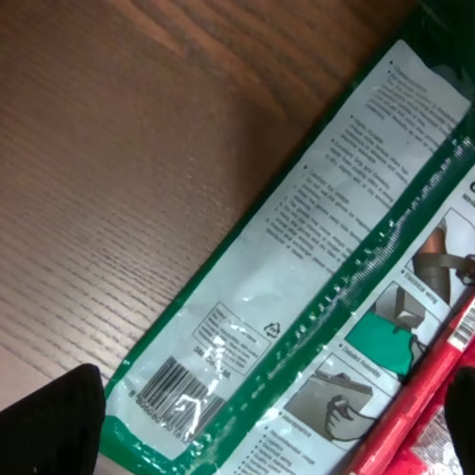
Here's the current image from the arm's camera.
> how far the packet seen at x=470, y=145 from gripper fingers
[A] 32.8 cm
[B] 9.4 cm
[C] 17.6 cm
[C]
